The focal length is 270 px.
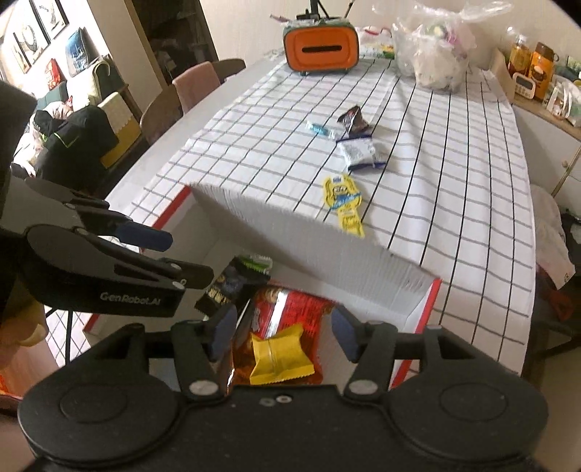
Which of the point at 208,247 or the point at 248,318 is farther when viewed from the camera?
the point at 208,247

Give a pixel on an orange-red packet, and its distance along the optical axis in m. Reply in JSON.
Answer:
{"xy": [291, 312], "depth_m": 0.266}

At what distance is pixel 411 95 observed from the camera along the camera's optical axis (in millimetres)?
515

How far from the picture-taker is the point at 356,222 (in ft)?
1.126

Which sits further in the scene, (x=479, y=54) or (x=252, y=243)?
(x=479, y=54)

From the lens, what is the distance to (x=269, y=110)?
542mm

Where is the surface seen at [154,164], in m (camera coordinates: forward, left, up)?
(0.518, 0.283, 0.178)

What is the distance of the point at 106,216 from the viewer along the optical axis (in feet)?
0.545

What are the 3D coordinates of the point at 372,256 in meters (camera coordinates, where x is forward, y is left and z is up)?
(0.223, -0.075, -0.008)

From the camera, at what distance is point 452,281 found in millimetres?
287

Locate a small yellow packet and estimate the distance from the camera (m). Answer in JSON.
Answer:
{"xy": [279, 359], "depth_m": 0.214}

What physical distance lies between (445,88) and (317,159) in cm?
42.7

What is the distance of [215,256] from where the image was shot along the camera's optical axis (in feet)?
1.182

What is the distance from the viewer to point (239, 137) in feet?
1.655

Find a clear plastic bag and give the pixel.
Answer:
(436, 55)

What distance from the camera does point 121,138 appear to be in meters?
1.611

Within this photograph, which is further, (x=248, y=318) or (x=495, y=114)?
(x=495, y=114)

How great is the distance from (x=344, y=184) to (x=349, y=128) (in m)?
0.140

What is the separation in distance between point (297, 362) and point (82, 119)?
1.904 m

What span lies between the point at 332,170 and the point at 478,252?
25.5 centimetres
